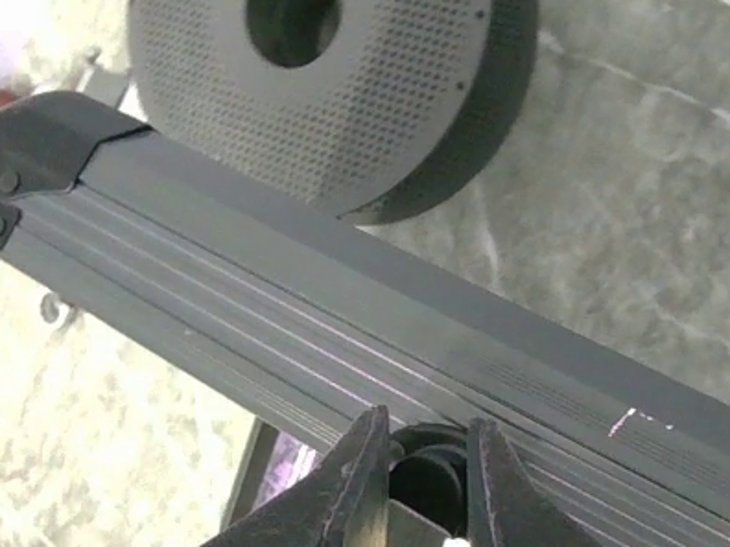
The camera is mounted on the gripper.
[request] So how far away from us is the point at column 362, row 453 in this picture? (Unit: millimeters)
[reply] Close to 117 mm.
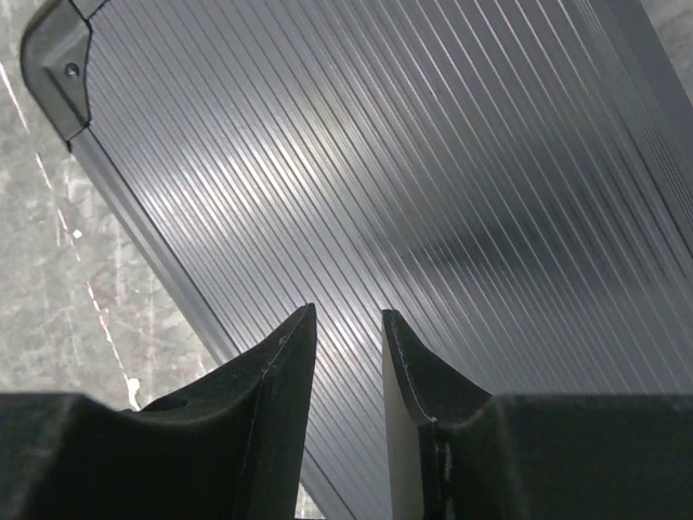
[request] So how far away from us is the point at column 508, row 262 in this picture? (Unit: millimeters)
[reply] Close to 170 mm.
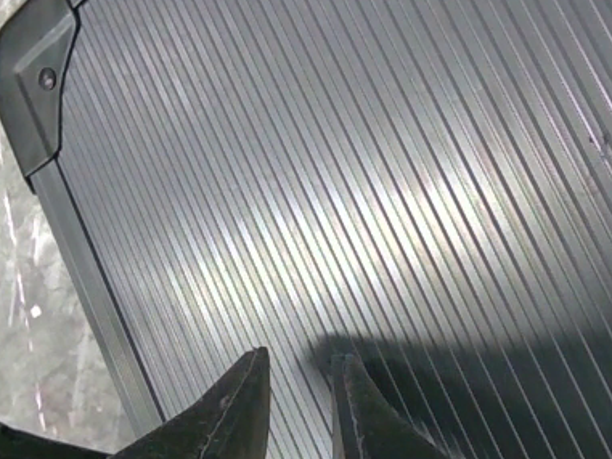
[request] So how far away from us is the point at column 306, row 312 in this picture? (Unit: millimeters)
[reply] Close to 156 mm.
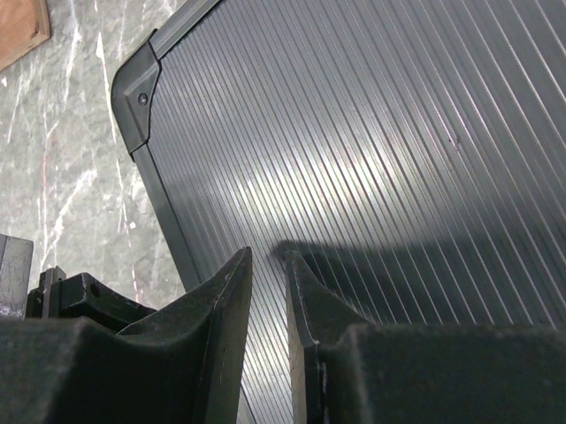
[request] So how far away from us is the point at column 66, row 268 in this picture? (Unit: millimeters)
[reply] Close to 414 mm.
